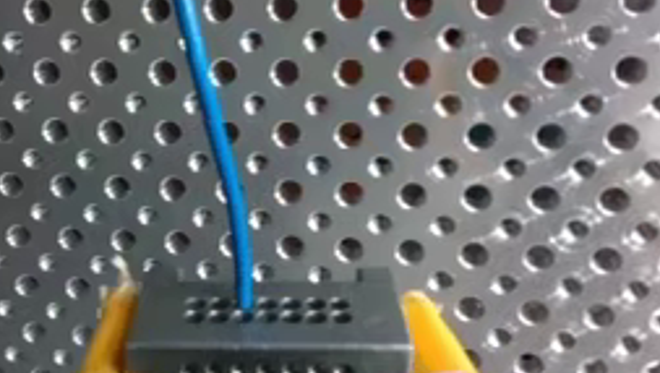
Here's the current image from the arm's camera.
1. How far is the perforated table near x=546, y=131 from where the picture was taken? Roughly is fine.
249 millimetres
2. Is it more than 430 millimetres from the camera to point x=510, y=238?
no
3. Next, the distance between the perforated table near x=546, y=131 and point x=116, y=108. Roughly is fine.
138 millimetres
4. how far between point x=593, y=311 and point x=510, y=238
Roughly is fine.
39 millimetres
5. Can you tell how far point x=116, y=108 is from the camera? Roughly is fine.
257 millimetres
6. Say the depth of point x=593, y=311. Roughly is fine.
268 millimetres
7. Give me the range from the camera to point x=298, y=9. Roughly is fine.
240 millimetres
